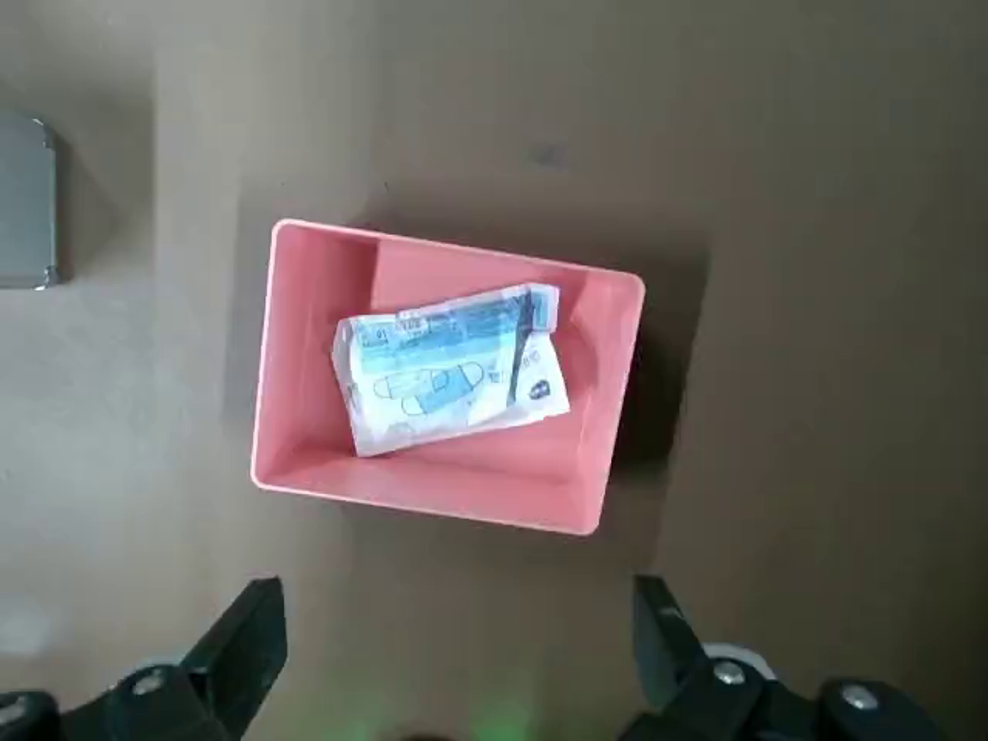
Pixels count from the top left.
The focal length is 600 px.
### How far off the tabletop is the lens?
The camera is at 61.3 centimetres.

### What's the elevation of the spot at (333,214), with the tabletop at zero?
It's 0.0 centimetres up.

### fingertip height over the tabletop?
The drop is 47.0 centimetres.

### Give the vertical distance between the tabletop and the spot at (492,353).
Its height is 2.6 centimetres.

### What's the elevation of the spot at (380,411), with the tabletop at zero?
Its height is 1.9 centimetres.

